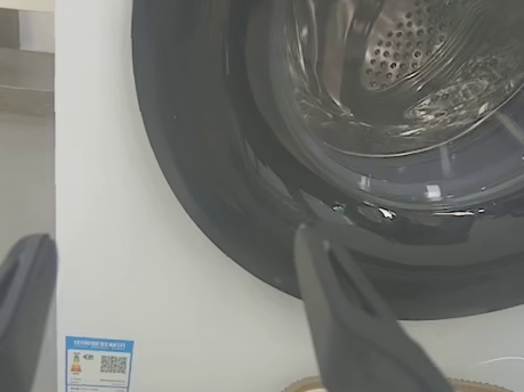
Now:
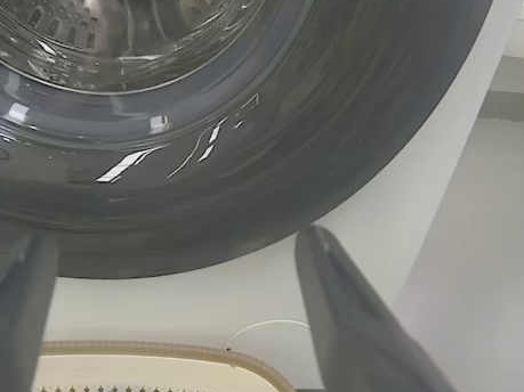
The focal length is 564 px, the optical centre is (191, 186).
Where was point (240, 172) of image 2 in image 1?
out of view
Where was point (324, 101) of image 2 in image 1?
out of view
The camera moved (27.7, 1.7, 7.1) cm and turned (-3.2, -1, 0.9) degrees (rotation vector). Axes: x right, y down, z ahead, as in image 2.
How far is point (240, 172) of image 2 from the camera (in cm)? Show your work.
Same point in image 1: out of view, so can't triangulate
Estimated depth ≈ 40.4 cm
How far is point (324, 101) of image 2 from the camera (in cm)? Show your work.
Same point in image 1: out of view, so can't triangulate
Estimated depth ≈ 37.8 cm
